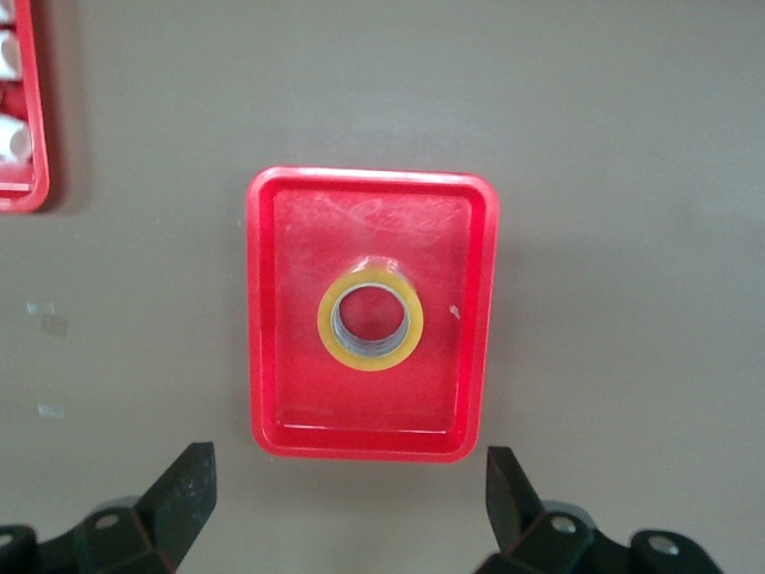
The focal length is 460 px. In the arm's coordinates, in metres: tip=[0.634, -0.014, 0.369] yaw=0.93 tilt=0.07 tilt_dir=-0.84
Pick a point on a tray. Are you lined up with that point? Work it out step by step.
Tray: at (264, 358)
Where the gripper would land: (376, 283)
Error right in the image: about -0.128 m
Error up in the image: about -0.082 m
Image right, in the arm's axes = (cos(yaw), sin(yaw)) = (cos(0.93), sin(0.93)) = (0.598, 0.802)
Image up, in the arm's axes = (-sin(yaw), cos(yaw)) = (-0.802, 0.598)
Move = error right * image right + error up * image up = -0.128 * (0.598, 0.802) + (-0.082) * (-0.802, 0.598) = (-0.011, -0.152) m
Target = tip + move = (0.634, -0.014) + (-0.011, -0.152) = (0.623, -0.166) m
Length of the move = sqrt((-0.011)^2 + (-0.152)^2) = 0.152 m
Lined up (within 0.02 m)? 0.152 >= 0.02, so no
